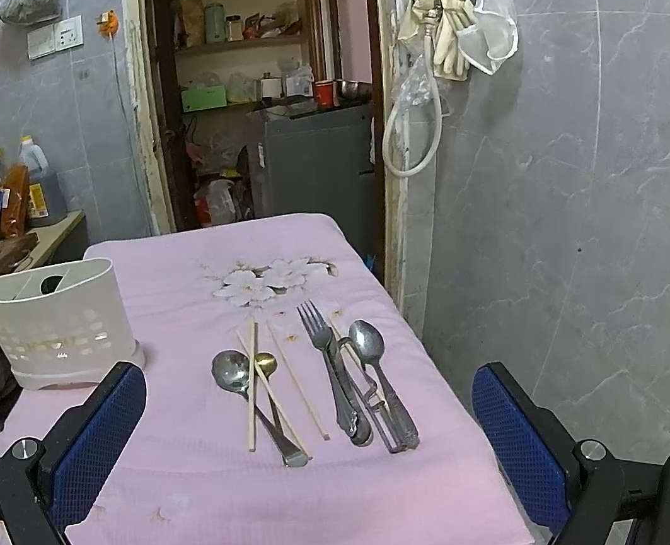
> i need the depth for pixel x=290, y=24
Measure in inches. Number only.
77.0
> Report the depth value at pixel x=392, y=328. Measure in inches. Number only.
17.8
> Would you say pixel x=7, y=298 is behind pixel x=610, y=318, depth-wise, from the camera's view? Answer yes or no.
No.
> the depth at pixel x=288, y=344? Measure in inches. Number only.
17.1
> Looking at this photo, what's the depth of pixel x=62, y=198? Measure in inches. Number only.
33.6
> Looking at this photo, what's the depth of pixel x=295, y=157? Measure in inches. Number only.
55.2
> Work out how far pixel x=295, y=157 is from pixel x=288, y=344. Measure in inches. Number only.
43.2
